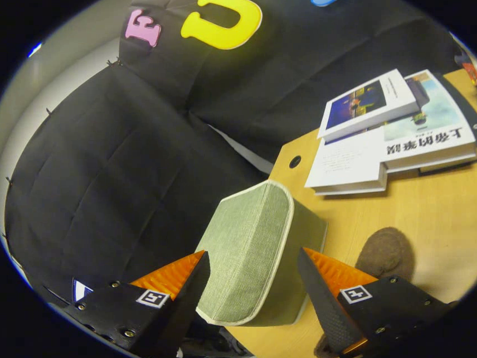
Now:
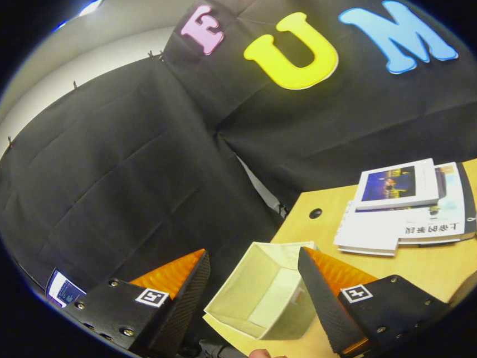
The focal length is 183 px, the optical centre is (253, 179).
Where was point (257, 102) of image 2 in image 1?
[209, 71]
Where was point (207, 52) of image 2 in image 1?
[153, 44]
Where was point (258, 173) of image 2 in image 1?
[238, 138]
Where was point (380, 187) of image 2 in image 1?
[345, 109]
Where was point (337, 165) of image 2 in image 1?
[306, 108]
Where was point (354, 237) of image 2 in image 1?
[329, 175]
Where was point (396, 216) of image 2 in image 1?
[372, 136]
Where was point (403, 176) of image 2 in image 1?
[369, 92]
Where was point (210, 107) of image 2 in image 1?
[173, 90]
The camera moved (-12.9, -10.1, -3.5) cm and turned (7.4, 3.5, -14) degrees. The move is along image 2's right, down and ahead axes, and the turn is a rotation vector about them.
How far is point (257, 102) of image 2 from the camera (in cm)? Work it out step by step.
In image 1: (209, 71)
Lens distortion: too large to triangulate
Depth by eye ~ 76.0 cm
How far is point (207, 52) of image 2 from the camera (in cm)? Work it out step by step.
In image 1: (153, 44)
Lens distortion: too large to triangulate
Depth by eye ~ 69.7 cm
